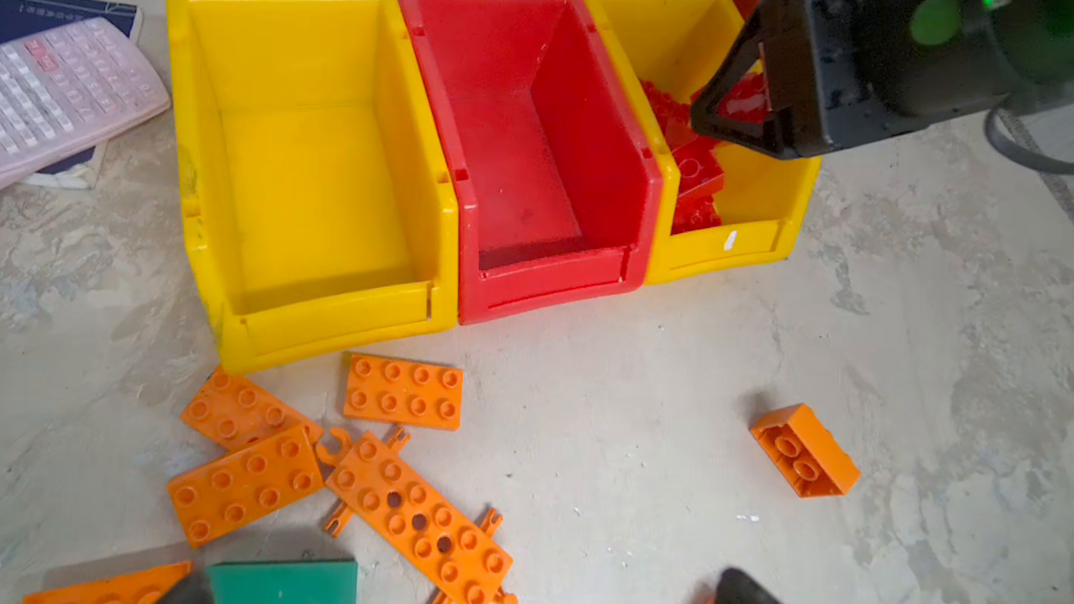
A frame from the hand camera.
How wide must the gripper open to fit around the orange plate at x=225, y=494? (Unit: centimetres) Answer in JSON.
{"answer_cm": 3.1}
Which one is farther, camera-wise: the red container at x=548, y=154 or the orange plate at x=225, y=494? Answer in JSON.
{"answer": "red container"}
Any idea how far the red container at x=548, y=154 is from the orange plate at x=225, y=494? (Unit: centimetres) Answer in JSON.
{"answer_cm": 28.7}
Longest side of the short orange lego at x=396, y=390 — how long? (Unit: centimetres) Answer in JSON.
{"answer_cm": 6.3}
